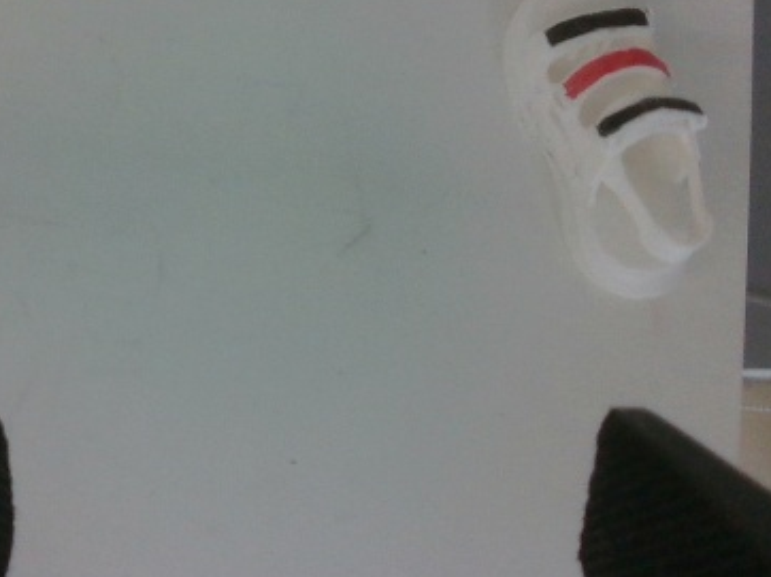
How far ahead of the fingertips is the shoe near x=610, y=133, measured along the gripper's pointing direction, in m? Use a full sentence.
For the fingertips to be even with the shoe near x=610, y=133, the arm must advance 0.239 m.
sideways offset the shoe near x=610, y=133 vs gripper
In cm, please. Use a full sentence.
For the fingers to line up with the shoe near x=610, y=133, the hand should shift 12.2 cm right.
